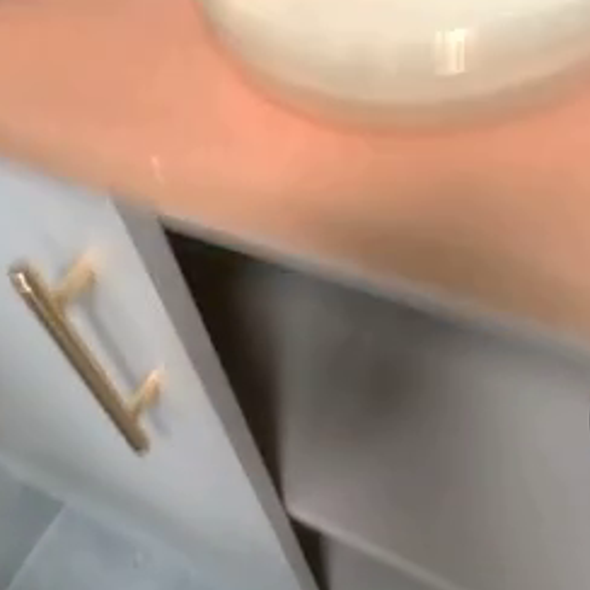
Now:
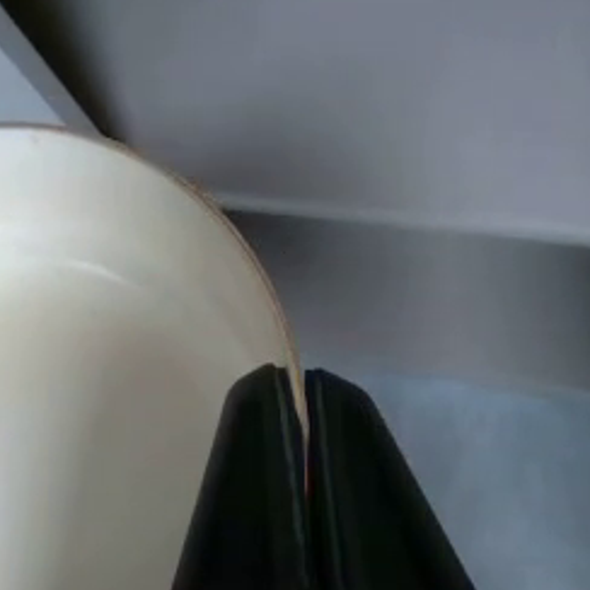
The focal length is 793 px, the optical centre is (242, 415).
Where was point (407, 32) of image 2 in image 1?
[562, 429]
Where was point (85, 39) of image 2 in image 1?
[255, 330]
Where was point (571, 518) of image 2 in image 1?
out of view
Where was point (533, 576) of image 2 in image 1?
out of view
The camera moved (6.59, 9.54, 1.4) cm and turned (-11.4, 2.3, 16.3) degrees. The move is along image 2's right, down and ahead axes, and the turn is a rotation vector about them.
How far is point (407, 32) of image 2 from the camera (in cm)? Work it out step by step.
In image 1: (562, 429)
Lens distortion: small
Without the rotation = (562, 429) rotated by (11.4, -2.3, -16.3) degrees = (503, 185)
Shift in y = 185 - 32 = 153 px
Pixels from centre = 185 - 415 = -230 px
Depth = (focal length * move down - pixels from centre * move ahead) / shift = (793 * 9.54 - (-230) * 1.4) / 153 = (7565.22 - (-322)) / 153 = 7887.22 / 153 = 51.6 cm
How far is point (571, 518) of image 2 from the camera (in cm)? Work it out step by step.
In image 1: out of view, so can't triangulate
Estimated depth ~ 79.1 cm
